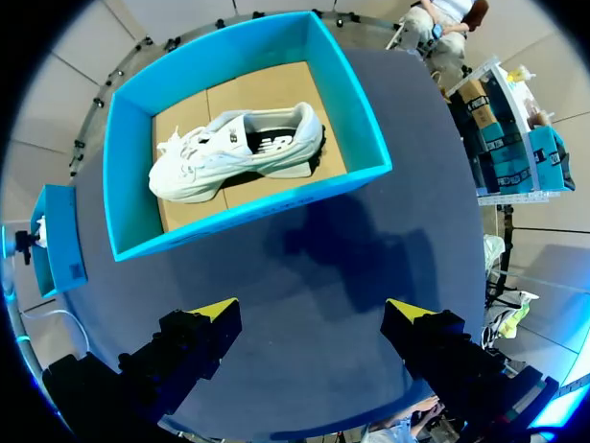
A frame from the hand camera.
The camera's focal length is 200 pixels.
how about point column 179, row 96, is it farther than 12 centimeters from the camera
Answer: Yes.
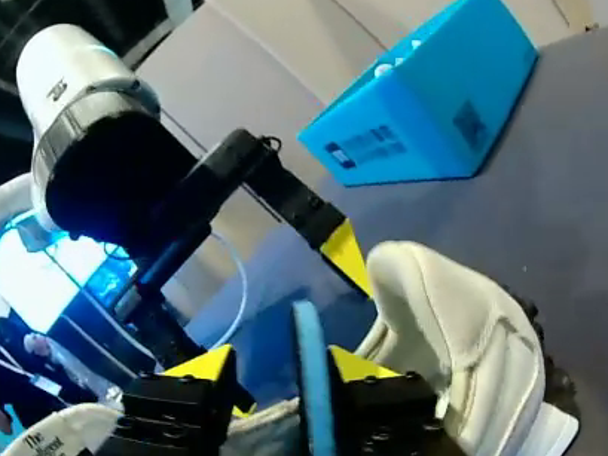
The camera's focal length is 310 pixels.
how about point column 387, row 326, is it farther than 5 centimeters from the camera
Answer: Yes.
